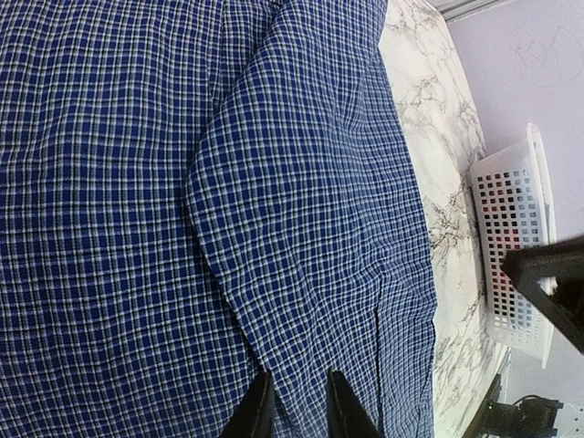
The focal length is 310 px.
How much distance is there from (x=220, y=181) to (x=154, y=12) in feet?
0.339

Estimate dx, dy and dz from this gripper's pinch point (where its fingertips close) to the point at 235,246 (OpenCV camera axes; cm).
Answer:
(-2.8, -4.4, 3.8)

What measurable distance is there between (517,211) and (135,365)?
0.407 m

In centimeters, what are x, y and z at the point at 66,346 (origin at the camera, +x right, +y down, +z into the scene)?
(-9.3, 4.8, 9.3)

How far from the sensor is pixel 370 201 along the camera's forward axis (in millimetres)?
203

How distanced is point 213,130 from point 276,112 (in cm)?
3.6

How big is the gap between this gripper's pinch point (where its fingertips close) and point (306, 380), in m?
0.066

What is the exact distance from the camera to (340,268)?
0.572 feet

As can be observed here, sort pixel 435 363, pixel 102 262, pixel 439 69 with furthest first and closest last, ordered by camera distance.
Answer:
pixel 439 69, pixel 435 363, pixel 102 262

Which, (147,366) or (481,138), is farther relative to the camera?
(481,138)

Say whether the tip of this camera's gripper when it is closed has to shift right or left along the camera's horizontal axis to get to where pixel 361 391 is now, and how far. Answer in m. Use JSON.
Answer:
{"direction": "right", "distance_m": 0.042}

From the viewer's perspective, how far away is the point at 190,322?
12.9 centimetres

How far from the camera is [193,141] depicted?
5.47 inches

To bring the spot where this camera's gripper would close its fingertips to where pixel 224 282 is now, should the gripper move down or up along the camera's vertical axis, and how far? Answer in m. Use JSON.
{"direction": "up", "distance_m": 0.029}

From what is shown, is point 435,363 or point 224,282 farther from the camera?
point 435,363

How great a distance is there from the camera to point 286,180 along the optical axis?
15.1 cm

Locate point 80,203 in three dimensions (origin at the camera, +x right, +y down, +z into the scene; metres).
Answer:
(-0.086, -0.009, 0.101)

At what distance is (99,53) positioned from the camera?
4.20 inches

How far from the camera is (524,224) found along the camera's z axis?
311mm

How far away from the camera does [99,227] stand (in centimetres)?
10.6

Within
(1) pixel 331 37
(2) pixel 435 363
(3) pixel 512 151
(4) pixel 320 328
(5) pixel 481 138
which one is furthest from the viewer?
(5) pixel 481 138

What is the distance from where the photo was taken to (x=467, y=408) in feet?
1.177

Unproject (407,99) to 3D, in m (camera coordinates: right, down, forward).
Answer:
(0.114, -0.131, 0.288)

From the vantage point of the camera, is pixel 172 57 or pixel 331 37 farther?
pixel 331 37

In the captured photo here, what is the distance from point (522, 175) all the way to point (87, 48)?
1.363ft

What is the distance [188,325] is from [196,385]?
29 millimetres
